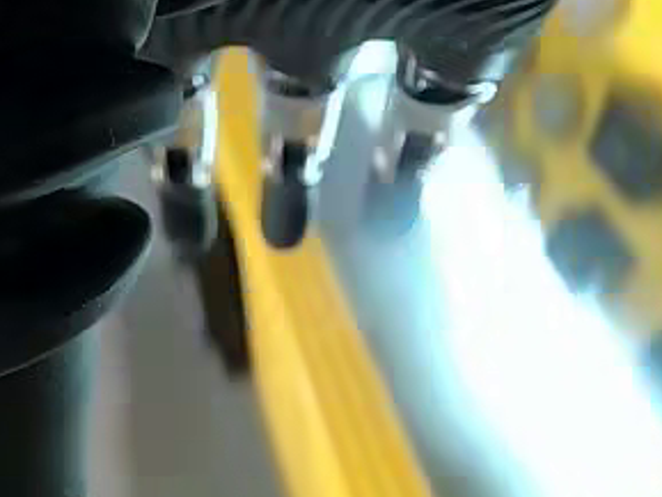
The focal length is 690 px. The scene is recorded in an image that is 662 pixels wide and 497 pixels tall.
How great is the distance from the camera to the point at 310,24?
11.2 cm

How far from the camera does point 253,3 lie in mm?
104

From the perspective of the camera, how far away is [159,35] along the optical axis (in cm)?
10.2

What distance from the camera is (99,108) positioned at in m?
0.058

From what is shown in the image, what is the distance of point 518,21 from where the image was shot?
0.123 m

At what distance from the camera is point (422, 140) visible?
0.171 meters

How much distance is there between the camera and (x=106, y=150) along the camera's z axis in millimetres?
60

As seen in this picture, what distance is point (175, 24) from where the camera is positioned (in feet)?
0.333

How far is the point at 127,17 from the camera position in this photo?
2.47 inches
